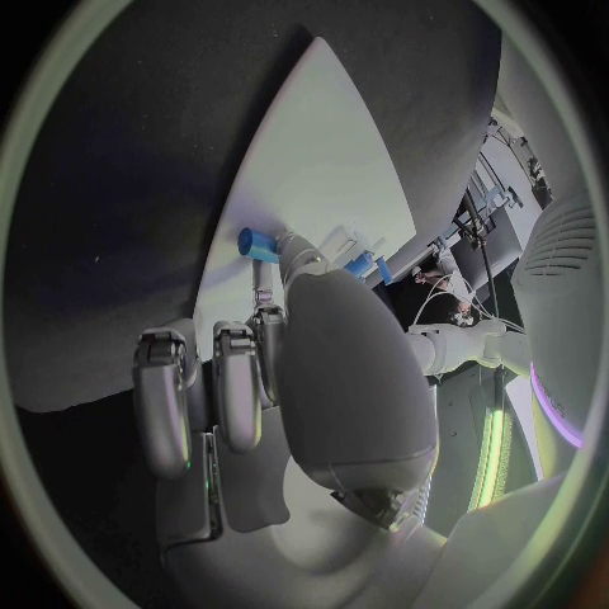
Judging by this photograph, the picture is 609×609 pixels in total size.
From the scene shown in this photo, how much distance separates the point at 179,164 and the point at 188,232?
36mm

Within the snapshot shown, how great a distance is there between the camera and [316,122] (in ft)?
0.21

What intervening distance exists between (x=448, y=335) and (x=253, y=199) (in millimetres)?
511

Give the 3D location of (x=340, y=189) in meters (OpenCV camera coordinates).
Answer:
(0.029, -0.066, 0.110)

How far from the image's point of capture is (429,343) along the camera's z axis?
34.3 centimetres

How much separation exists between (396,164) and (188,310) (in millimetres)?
214

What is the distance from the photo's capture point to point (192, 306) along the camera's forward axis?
0.14 m

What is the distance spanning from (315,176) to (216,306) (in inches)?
5.04

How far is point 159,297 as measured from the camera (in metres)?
0.11

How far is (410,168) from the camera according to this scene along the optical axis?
125 mm

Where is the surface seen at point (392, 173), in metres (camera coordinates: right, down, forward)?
(0.079, -0.089, 0.116)

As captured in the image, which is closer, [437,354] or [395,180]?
[395,180]

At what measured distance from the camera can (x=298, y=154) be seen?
0.244 ft

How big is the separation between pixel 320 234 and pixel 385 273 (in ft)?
0.60

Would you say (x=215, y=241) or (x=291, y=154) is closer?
(x=291, y=154)

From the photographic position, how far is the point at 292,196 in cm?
9.6

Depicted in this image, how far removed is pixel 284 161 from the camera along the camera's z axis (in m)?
0.07

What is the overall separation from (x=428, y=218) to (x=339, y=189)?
0.31m

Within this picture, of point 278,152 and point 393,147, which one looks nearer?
point 278,152

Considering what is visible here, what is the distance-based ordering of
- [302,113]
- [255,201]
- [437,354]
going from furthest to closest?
[437,354], [255,201], [302,113]

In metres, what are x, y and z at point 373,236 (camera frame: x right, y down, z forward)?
(0.098, -0.071, 0.207)

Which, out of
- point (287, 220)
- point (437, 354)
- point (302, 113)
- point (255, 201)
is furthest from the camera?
point (437, 354)

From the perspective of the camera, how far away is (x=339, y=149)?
0.265 ft
